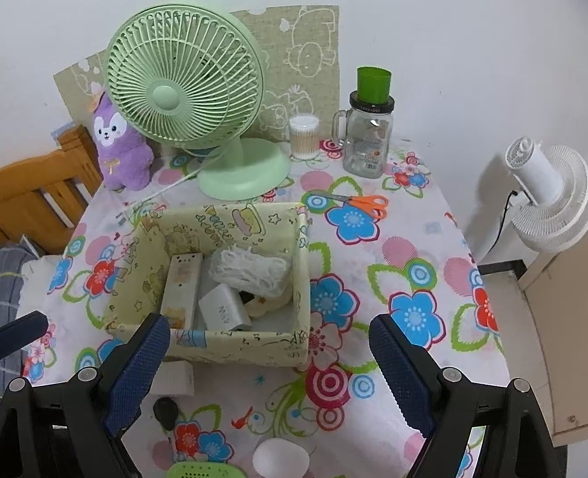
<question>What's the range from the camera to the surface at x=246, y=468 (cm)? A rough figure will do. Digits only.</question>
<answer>21</answer>
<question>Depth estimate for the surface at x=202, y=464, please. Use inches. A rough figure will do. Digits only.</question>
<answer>8</answer>
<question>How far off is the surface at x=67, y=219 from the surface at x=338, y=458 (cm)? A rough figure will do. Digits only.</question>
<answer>95</answer>
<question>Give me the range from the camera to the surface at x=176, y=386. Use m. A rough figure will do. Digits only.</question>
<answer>0.24</answer>
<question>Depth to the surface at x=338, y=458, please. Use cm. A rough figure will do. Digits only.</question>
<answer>21</answer>
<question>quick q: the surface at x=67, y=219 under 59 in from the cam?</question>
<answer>Yes.</answer>
